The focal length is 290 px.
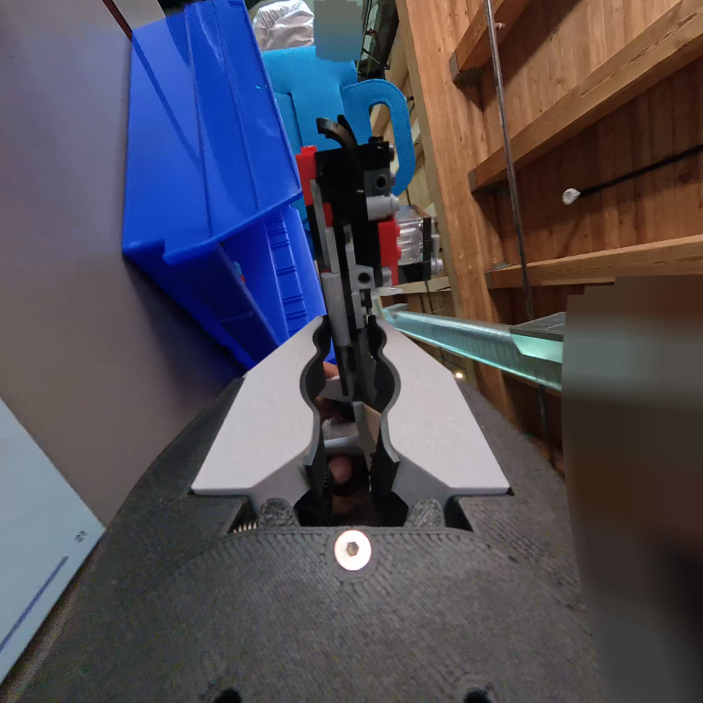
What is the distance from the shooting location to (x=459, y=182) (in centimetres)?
370.3

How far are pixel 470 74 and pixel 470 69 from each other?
0.256 feet

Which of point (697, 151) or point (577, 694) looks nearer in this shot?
point (577, 694)

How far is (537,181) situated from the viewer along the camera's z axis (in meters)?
3.04

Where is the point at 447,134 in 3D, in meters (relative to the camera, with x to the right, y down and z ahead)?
(1.161, -2.632, 3.578)

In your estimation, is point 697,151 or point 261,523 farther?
point 697,151

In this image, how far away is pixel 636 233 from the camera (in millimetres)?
2299

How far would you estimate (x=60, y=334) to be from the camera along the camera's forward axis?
10.8 centimetres

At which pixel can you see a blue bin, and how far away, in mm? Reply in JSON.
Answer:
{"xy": [213, 183], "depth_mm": 165}

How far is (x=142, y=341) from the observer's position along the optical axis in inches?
6.08

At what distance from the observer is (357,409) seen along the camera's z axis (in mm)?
151

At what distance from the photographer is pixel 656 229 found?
2.16 meters

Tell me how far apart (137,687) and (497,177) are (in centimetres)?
421.3

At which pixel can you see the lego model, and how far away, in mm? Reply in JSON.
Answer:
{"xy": [353, 228], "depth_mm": 115}

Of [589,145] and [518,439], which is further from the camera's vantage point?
[589,145]

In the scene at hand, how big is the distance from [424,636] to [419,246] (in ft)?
0.38

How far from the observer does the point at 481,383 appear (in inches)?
164.92

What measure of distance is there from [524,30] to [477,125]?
2.897 feet

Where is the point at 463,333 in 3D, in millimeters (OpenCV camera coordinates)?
(1348, -214, 3554)
